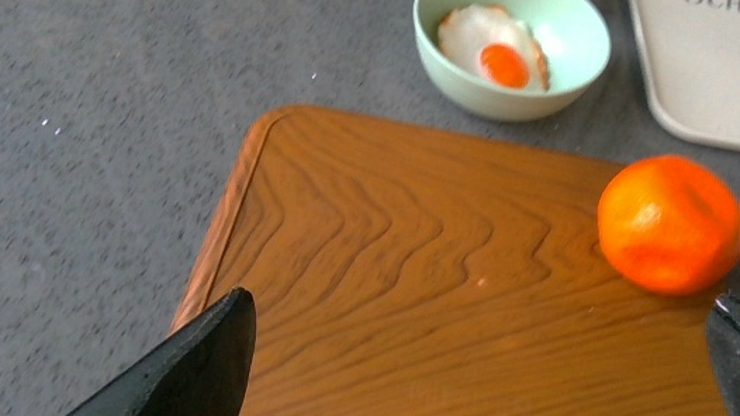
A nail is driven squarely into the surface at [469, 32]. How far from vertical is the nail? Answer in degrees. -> 12°
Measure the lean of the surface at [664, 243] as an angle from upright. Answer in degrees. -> 27°
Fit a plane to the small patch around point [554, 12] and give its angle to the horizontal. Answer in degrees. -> 69°
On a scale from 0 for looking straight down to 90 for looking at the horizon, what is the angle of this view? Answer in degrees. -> 34°
